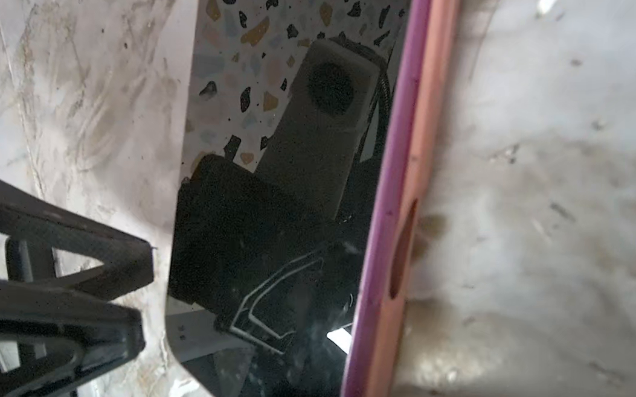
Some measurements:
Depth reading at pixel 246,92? About 111 mm.
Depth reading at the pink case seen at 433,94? About 81 mm.
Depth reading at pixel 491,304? About 80 mm.
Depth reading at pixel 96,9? About 184 mm.
